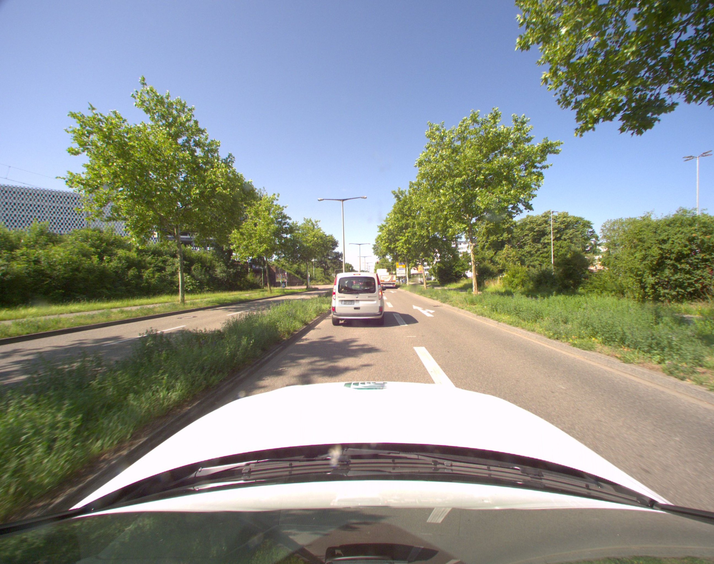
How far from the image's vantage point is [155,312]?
12705 millimetres

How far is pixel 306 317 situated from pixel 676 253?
15117mm

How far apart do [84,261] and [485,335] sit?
29.9m

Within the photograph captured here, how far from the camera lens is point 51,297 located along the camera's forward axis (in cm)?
1830

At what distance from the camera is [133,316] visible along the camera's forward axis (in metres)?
11.4

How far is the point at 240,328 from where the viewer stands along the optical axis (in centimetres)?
570

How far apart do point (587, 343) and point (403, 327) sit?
4.40m

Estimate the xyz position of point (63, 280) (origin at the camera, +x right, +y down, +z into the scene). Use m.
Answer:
(-21.34, 0.03, 19.11)

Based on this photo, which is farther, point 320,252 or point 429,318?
point 320,252

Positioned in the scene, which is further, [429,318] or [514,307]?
[429,318]

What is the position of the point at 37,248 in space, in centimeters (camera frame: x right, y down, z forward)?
(-2327, -223, 1917)

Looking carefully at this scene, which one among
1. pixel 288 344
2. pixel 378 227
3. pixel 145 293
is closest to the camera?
pixel 288 344

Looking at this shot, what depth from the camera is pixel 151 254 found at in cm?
3502

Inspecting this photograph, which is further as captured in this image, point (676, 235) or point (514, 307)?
point (676, 235)

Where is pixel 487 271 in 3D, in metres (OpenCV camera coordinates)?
(15.90, -1.05, 33.80)

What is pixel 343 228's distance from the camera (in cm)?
2857

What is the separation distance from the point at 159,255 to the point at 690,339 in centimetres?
4470

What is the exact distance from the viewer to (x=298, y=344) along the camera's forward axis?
20.7 feet

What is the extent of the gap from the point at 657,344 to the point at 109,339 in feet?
40.8

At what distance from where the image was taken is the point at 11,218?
7157 centimetres

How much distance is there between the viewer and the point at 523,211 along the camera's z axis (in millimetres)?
14442

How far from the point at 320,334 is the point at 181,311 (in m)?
10.5

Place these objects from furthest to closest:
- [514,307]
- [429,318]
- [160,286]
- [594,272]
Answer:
[160,286] > [594,272] > [429,318] > [514,307]
